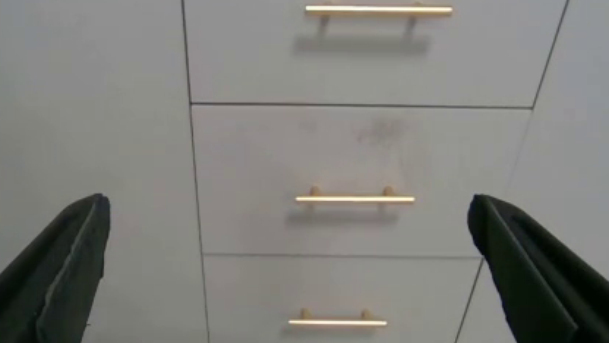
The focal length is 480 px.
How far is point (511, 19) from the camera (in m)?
0.534
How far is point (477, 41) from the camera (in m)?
0.546
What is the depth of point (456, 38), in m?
0.543
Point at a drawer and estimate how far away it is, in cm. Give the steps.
Pixel: (270, 56)
Edges: (188, 31), (555, 31)
Span in pixels = 555 - 188 = 367 px
Actual span ≈ 41.8 cm
Depth = focal length * actual span / span in pixels = 480 * 41.8 / 367 = 54.7 cm
